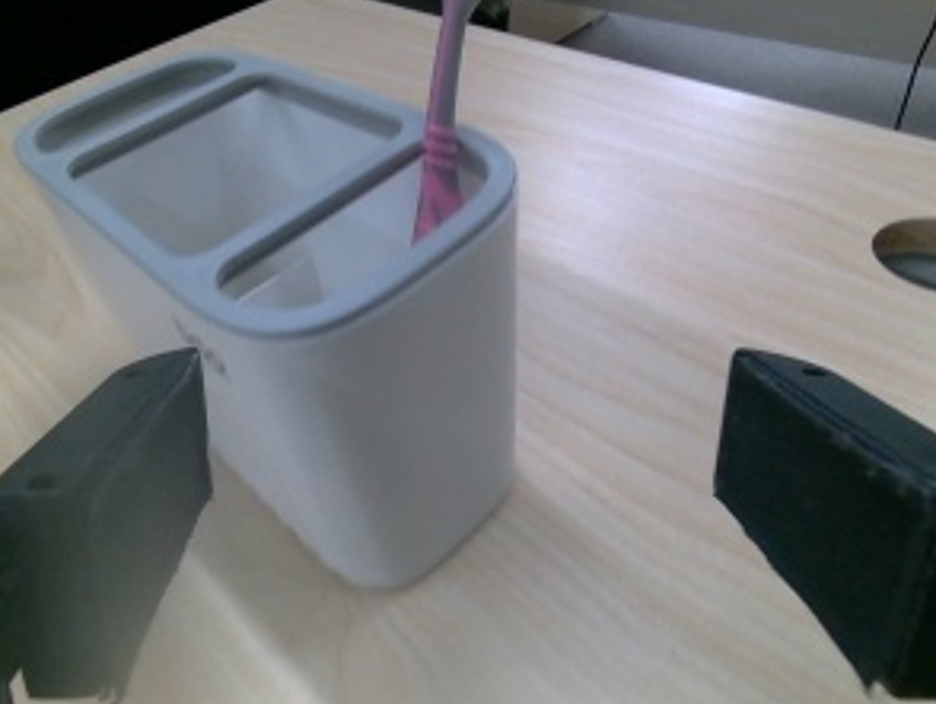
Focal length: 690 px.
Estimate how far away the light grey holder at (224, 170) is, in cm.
22.3
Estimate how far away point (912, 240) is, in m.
0.297
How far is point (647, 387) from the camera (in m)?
0.246
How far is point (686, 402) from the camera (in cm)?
23.9
